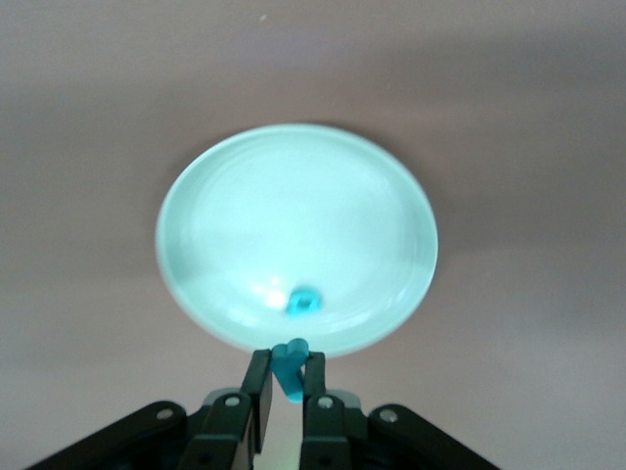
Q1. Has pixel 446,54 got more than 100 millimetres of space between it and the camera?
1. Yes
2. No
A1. 1

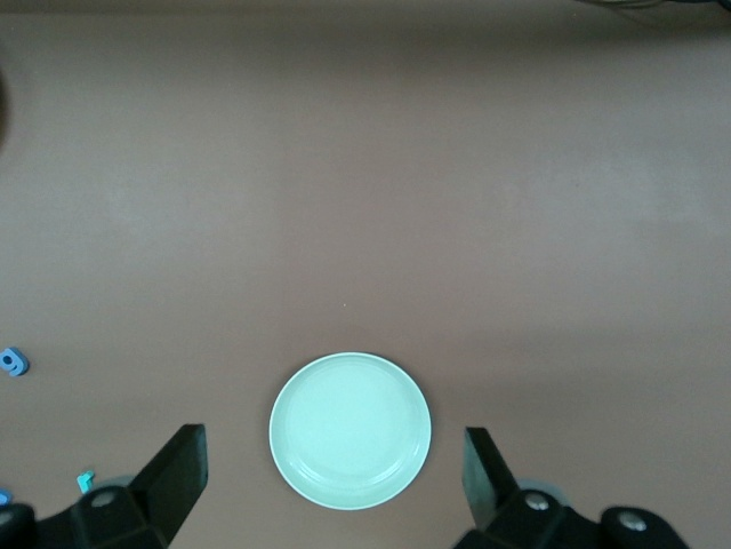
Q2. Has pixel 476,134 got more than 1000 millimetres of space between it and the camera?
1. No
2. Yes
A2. 1

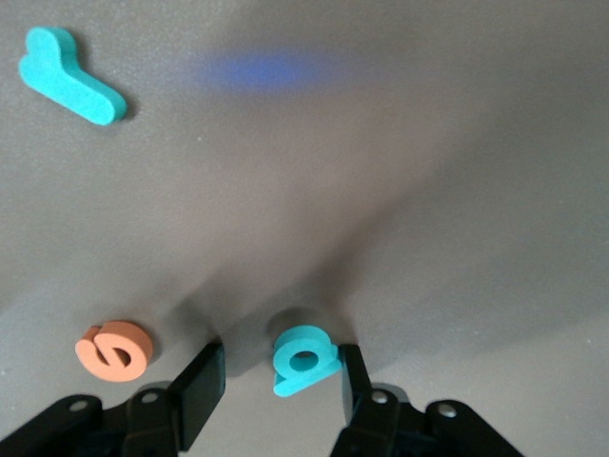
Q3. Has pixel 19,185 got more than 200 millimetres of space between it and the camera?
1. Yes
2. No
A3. 2

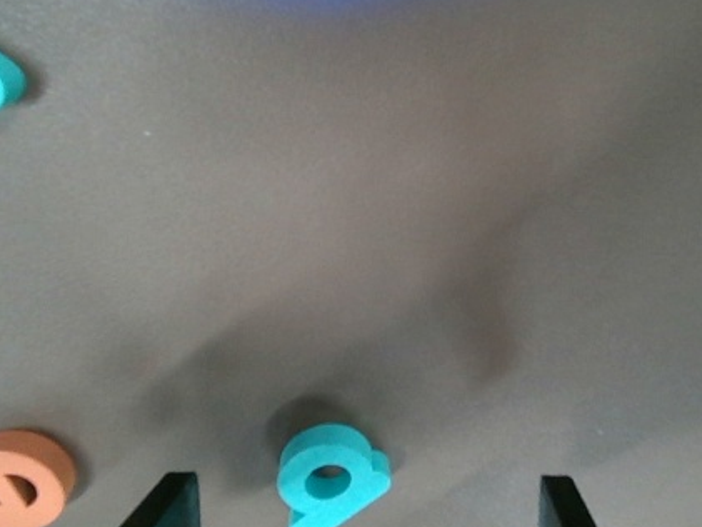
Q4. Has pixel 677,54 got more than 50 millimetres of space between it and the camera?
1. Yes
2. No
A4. 1

